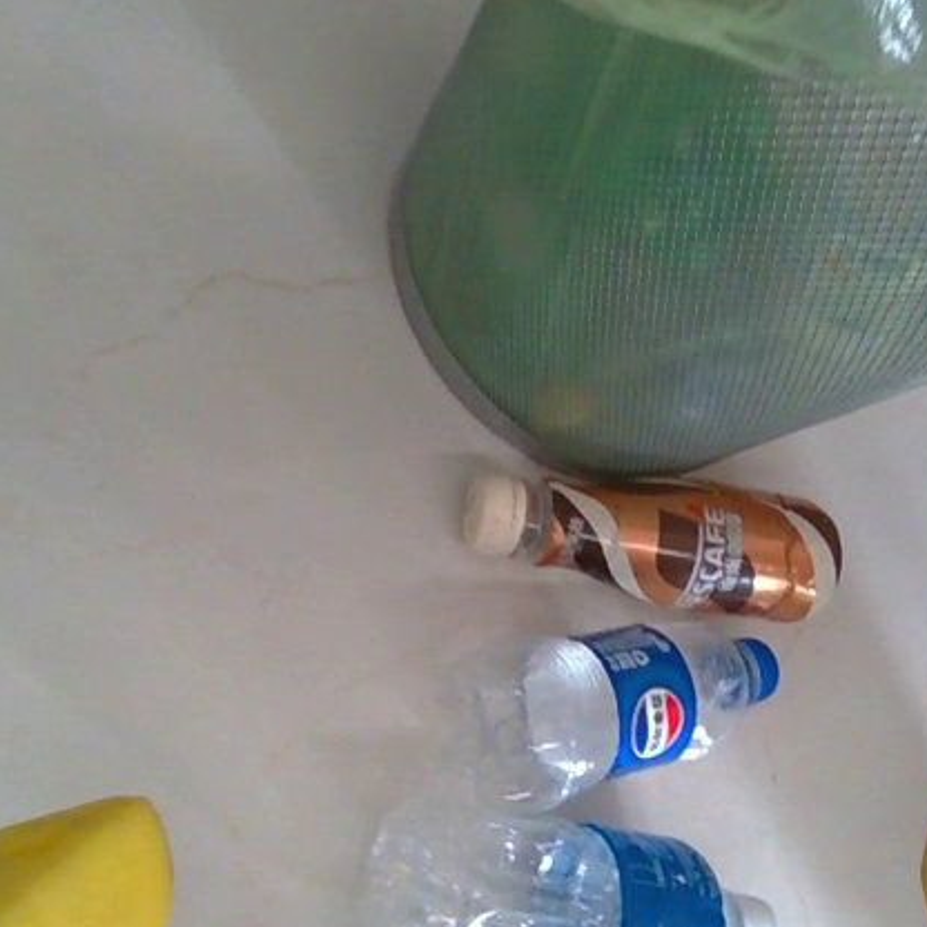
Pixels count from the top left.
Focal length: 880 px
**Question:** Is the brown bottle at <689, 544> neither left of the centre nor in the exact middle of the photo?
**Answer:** yes

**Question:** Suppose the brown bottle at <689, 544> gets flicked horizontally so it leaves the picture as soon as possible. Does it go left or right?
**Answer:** right

